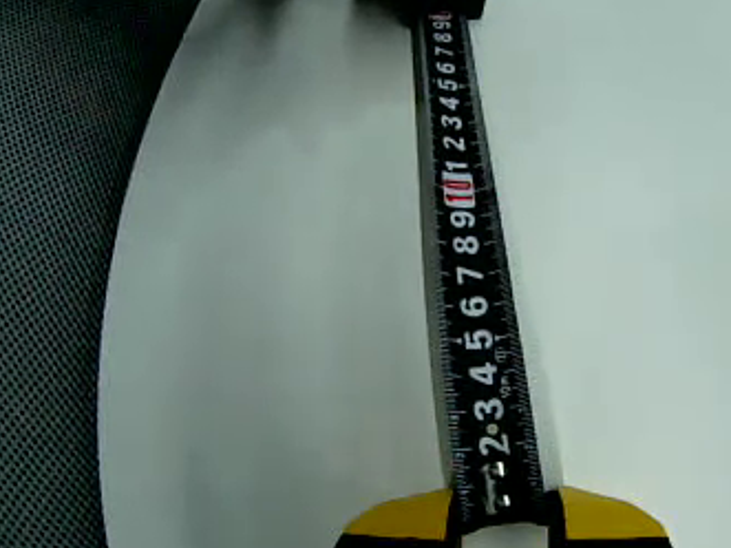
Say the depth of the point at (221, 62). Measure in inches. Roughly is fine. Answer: 9 in
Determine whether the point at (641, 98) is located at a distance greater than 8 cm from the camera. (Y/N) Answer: Y
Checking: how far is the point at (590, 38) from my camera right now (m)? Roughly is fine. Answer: 0.17 m
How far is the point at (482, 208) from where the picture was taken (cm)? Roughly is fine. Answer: 14 cm
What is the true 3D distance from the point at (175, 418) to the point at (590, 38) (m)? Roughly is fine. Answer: 0.23 m
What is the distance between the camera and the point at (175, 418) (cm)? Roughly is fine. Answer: 16 cm
